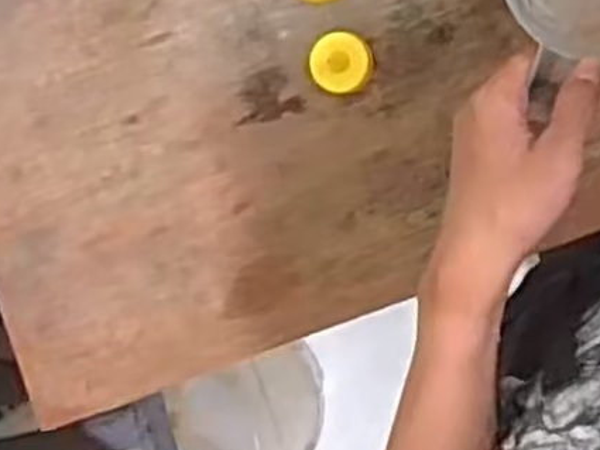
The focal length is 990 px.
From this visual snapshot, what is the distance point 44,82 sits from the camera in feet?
2.555

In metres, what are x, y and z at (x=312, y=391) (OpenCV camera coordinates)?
(0.025, 0.245, 1.528)

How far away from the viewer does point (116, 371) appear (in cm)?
81.1

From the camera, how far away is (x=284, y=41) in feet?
2.385

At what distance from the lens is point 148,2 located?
757 millimetres

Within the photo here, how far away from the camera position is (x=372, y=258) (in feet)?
2.366

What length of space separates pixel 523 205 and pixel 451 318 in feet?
0.219

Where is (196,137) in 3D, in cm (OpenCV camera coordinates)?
(-7.4, -6.7, 75.1)

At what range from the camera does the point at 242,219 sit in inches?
29.67

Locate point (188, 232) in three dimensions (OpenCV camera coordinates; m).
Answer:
(-0.081, 0.003, 0.765)

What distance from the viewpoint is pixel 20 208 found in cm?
79.1

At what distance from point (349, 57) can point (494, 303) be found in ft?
0.907

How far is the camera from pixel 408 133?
70.6 centimetres

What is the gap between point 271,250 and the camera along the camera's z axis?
75.1 centimetres

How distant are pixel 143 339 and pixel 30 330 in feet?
0.288

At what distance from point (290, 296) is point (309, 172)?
0.310ft
